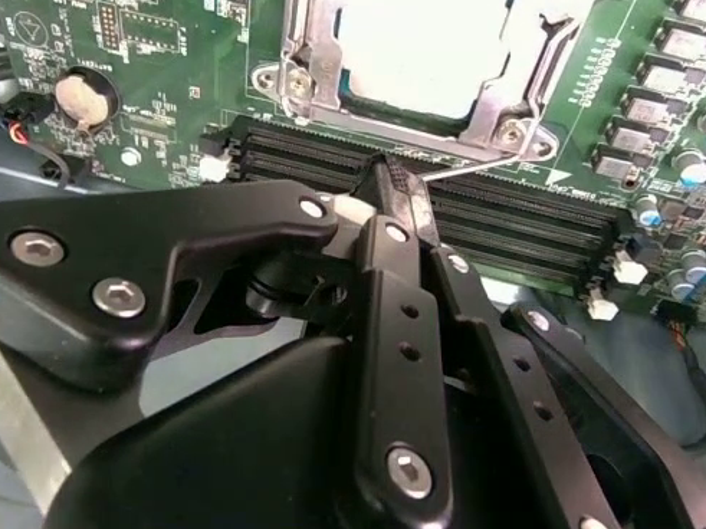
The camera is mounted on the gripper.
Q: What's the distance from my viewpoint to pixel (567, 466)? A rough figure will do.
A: 0.08 m
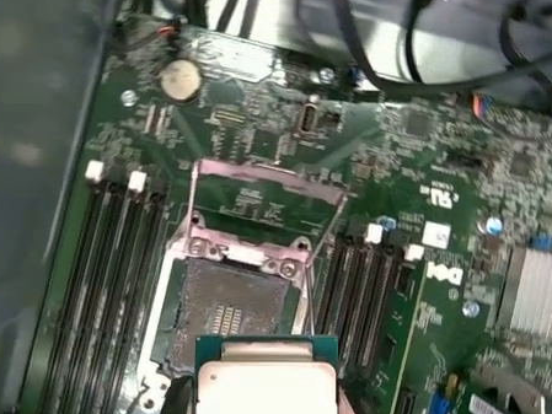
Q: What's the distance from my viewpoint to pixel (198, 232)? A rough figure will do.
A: 0.23 m
